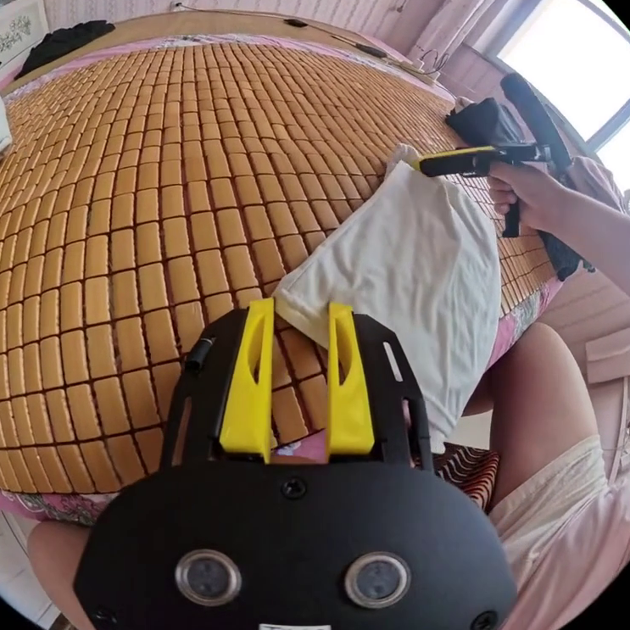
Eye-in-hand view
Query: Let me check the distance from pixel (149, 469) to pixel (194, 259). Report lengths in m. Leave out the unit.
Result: 0.169
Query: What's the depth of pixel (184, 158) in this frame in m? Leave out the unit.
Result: 0.204
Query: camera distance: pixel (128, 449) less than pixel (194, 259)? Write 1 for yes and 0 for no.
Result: 1
